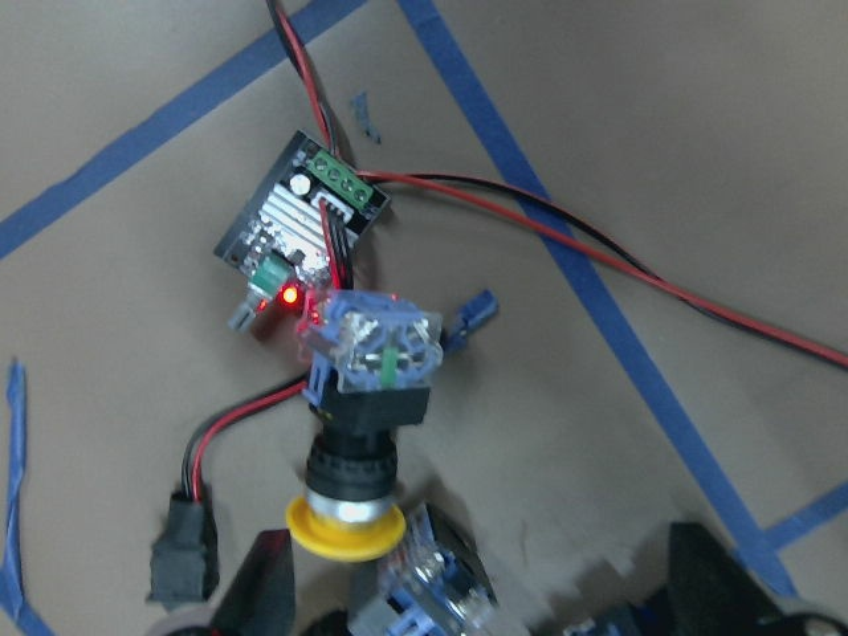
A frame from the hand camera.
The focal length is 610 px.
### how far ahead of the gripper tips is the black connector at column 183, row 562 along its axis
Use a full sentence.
The forward offset of the black connector at column 183, row 562 from the gripper's fingertips along the gripper's pointing direction is 5 centimeters.

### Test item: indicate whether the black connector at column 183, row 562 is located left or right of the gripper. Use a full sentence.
To line up with the black connector at column 183, row 562, the gripper must shift left.

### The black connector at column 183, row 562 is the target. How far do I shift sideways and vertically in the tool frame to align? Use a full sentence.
To center the black connector at column 183, row 562 on the tool axis, the gripper moves 10 centimeters left and 3 centimeters down.

